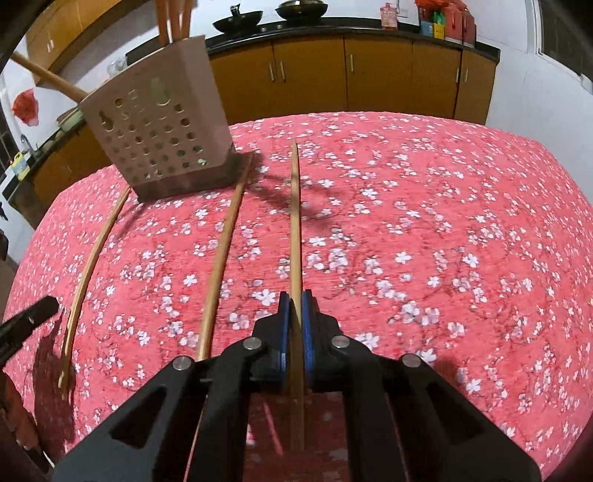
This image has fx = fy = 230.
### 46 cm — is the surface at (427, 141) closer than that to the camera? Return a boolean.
True

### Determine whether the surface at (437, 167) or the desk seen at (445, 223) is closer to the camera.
The desk seen at (445, 223)

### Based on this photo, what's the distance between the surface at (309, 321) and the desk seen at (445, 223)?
13.4 cm

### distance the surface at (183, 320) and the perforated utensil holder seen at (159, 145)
15.1 cm

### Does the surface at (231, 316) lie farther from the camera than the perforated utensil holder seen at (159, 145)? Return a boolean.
False

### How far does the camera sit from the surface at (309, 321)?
9.4 cm

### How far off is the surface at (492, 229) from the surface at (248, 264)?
20.0 cm

